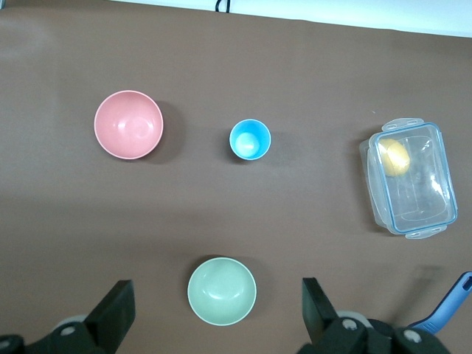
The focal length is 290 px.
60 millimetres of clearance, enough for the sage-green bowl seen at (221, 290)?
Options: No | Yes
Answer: No
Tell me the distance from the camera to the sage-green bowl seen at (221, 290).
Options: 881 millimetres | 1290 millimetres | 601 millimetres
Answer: 601 millimetres
